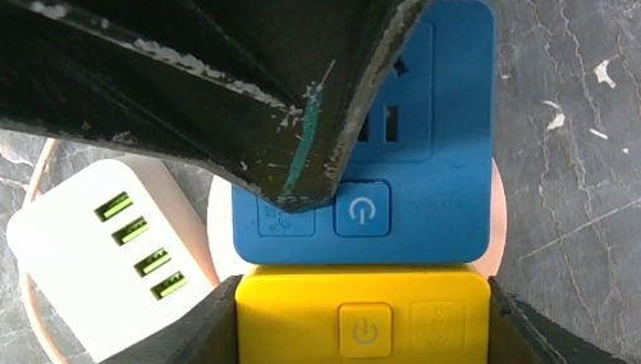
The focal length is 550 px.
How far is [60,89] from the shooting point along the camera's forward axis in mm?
79

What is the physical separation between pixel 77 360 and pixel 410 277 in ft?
0.53

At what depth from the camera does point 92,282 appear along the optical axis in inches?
7.40

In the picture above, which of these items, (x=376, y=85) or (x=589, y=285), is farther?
(x=589, y=285)

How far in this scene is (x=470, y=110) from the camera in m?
0.12

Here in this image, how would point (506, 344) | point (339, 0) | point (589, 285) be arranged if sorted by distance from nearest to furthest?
point (339, 0) → point (506, 344) → point (589, 285)

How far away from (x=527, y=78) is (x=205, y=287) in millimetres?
140

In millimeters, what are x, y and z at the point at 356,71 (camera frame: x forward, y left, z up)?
(79, -5, 15)

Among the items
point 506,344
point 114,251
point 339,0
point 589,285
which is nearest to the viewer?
point 339,0

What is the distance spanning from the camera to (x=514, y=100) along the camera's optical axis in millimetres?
207

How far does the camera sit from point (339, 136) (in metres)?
0.09

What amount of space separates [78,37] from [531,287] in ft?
0.62

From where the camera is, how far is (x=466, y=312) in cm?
12.2

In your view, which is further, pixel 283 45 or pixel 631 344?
pixel 631 344

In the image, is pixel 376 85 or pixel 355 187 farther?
pixel 355 187

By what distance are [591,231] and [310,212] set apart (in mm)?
141

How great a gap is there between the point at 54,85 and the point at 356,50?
0.132 ft

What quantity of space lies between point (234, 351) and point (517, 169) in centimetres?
13.6

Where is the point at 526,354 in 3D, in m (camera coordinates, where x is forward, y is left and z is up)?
(0.093, -0.037, -0.031)

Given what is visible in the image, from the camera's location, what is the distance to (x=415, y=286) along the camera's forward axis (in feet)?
0.40

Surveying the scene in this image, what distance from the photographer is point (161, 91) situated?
0.08 m

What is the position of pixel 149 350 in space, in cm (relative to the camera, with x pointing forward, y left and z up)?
(9.5, 2.9, -2.9)

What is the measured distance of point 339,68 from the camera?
80 mm
